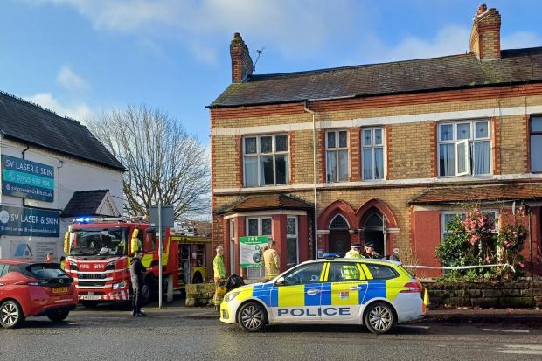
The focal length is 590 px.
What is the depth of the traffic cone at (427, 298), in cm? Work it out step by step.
Edge pixels: (425, 288), (427, 306)
True size ≈ 35.3 cm
Size in pixels = √((427 - 425)² + (306 - 288)²) = 18 px
Distance = focal length · true size / size in pixels = 590 · 35.3 / 18 = 1157.1 cm
